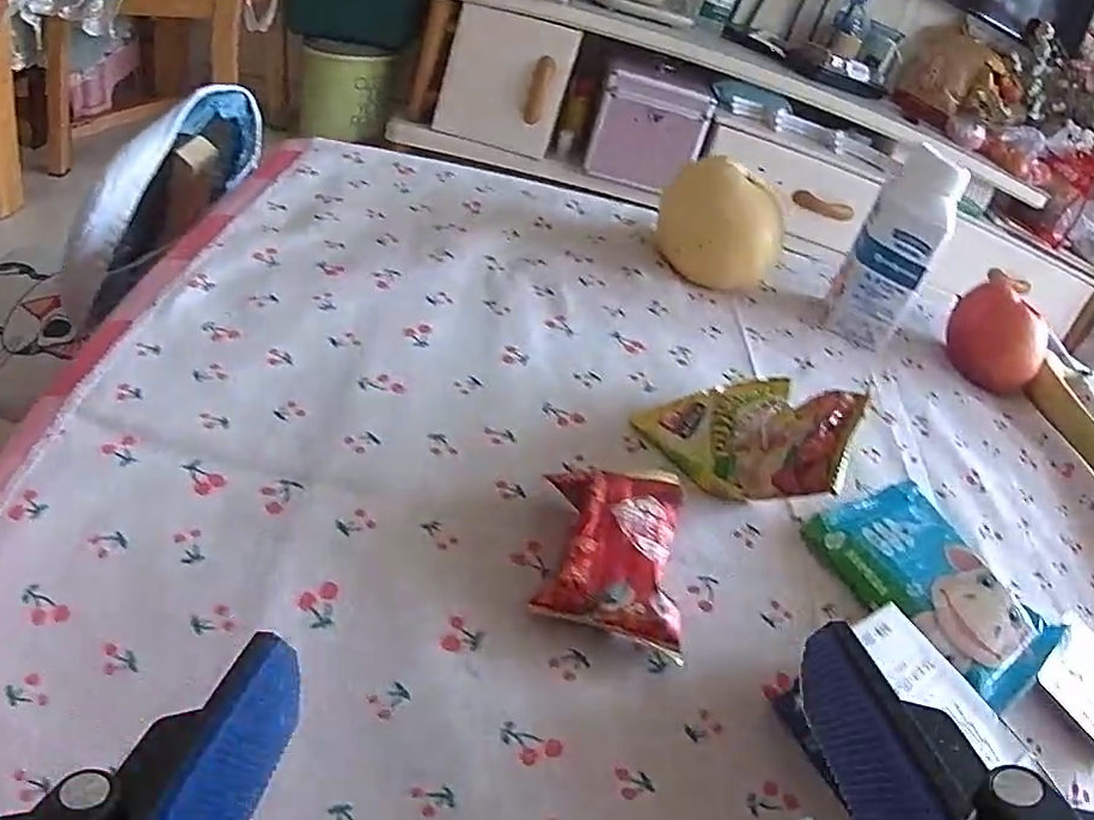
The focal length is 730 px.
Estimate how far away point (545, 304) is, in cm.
37.8
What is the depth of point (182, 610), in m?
0.200
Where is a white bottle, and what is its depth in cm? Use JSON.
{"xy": [893, 246], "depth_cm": 40.1}
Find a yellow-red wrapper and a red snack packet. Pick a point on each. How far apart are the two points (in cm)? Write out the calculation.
Yellow-red wrapper: pixel (751, 430), depth ≈ 29.0 cm
Red snack packet: pixel (609, 556), depth ≈ 23.4 cm
Difference across the image ≈ 7.5 cm
Depth difference = 29.0 - 23.4 = 5.6 cm
Straight-line distance = sqrt(difference across the image^2 + depth difference^2) = sqrt(7.5^2 + 5.6^2) = 9.4 cm
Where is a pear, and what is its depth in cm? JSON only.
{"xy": [720, 226], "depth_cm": 40.7}
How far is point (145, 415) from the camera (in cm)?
25.1
